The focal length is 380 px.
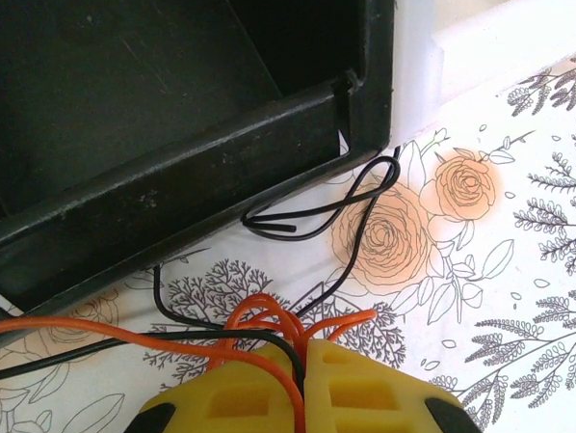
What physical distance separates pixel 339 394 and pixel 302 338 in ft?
0.065

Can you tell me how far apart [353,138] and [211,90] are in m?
0.061

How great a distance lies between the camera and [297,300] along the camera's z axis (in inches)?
5.03

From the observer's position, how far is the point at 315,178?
0.104 metres

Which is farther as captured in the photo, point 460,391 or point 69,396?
point 460,391

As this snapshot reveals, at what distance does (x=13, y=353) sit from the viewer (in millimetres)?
110

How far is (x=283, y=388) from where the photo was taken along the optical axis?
6.8 cm

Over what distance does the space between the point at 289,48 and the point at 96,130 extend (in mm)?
69

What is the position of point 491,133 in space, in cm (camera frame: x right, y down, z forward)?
(8.5, -3.5, 15.5)

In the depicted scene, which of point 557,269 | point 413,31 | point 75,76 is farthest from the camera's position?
point 557,269

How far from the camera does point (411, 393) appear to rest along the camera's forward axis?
64 mm

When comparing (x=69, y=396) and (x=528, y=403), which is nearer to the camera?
(x=69, y=396)

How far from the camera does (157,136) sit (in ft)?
0.421

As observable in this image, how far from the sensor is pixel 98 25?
0.132 m

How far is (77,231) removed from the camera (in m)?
0.082

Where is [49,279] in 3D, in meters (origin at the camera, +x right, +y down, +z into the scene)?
(-0.053, 0.014, 0.083)

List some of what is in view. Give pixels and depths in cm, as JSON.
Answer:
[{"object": "black bin", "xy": [222, 154], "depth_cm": 9.0}]
